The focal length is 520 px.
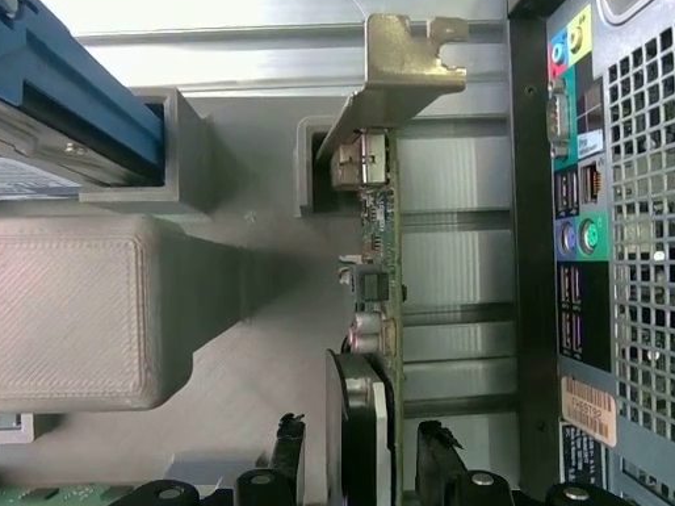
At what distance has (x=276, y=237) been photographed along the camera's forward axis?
21.3 cm

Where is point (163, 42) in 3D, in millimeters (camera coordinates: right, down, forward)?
(-72, -87, 219)

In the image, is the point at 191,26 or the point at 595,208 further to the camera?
the point at 191,26

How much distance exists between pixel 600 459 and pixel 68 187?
0.226 meters

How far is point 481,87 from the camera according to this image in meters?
0.222

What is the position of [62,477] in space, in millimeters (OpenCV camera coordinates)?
(-114, 93, 207)

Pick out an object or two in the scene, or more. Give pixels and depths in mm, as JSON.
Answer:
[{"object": "gpu", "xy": [376, 354], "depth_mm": 147}]

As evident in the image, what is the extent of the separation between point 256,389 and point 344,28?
0.155 meters

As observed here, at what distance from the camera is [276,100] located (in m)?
0.216

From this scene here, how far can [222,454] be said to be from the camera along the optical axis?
210 mm

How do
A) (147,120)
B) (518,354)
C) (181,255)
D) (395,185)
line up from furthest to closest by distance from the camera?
(518,354) > (147,120) > (395,185) > (181,255)

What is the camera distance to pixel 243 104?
0.705 feet

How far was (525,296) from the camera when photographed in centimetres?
20.5

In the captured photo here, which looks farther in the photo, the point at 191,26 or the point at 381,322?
the point at 191,26

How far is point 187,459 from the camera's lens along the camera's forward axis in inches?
8.26

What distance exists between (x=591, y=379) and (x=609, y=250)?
47 millimetres

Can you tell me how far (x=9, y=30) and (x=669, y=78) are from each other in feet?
0.499

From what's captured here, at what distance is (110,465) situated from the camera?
20.9cm
